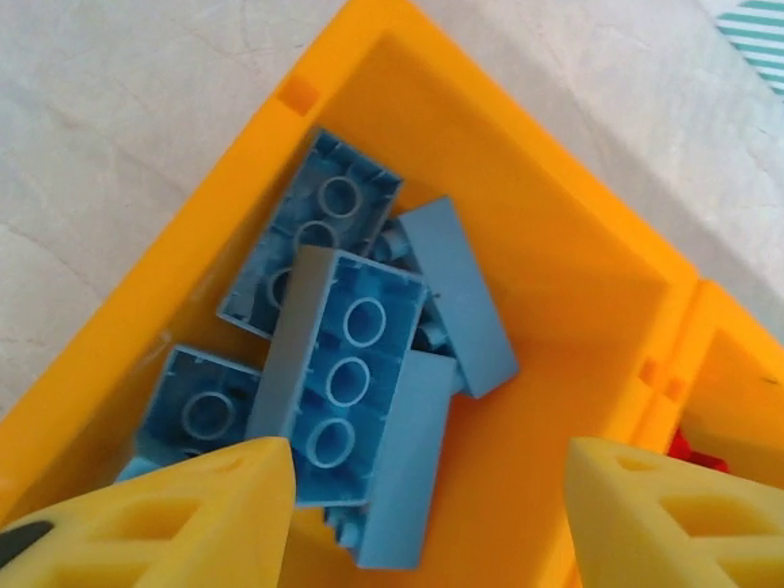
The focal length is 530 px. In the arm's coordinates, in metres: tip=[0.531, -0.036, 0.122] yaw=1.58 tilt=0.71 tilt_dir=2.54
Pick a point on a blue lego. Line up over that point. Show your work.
Blue lego: pixel (346, 323)
Spot straight below the gripper: (338, 419)
Offset right in the picture ≈ 0.001 m
Offset up in the picture ≈ 0.025 m
Picture right, in the arm's axes = (cos(yaw), sin(yaw)) = (cos(1.58), sin(1.58)) = (-0.009, 1.000)
Picture up, in the arm's axes = (-sin(yaw), cos(yaw)) = (-1.000, -0.009)
Move = offset right × picture right + offset up × picture up = 0.001 × (-0.009, 1.000) + 0.025 × (-1.000, -0.009) = (-0.025, 0.001) m
Target = tip + move = (0.531, -0.036) + (-0.025, 0.001) = (0.506, -0.035) m
Distance to move = √((-0.025)² + 0.001²) = 0.025 m
Already lined up (within 0.02 m)? 0.025 ≥ 0.02, so no
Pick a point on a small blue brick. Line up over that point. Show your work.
Small blue brick: pixel (425, 242)
Spot straight below the gripper: (338, 419)
Offset right in the picture ≈ 0.029 m
Offset up in the picture ≈ 0.050 m
Picture right, in the arm's axes = (cos(yaw), sin(yaw)) = (cos(1.58), sin(1.58)) = (-0.009, 1.000)
Picture up, in the arm's axes = (-sin(yaw), cos(yaw)) = (-1.000, -0.009)
Move = offset right × picture right + offset up × picture up = 0.029 × (-0.009, 1.000) + 0.050 × (-1.000, -0.009) = (-0.050, 0.029) m
Target = tip + move = (0.531, -0.036) + (-0.050, 0.029) = (0.481, -0.007) m
Distance to move = √((-0.050)² + 0.029²) = 0.058 m
Already lined up (within 0.02 m)? 0.058 ≥ 0.02, so no
